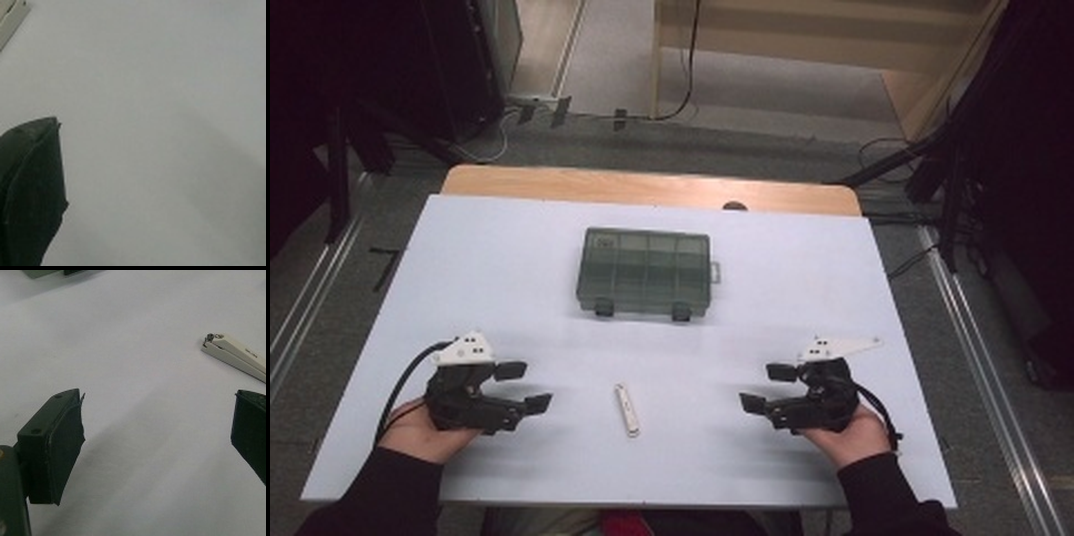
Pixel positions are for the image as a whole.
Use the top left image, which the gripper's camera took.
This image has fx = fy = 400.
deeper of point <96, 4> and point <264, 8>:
Point <96, 4>.
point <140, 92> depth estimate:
18 cm.
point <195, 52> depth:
18 cm.
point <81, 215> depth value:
16 cm.
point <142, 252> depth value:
14 cm.
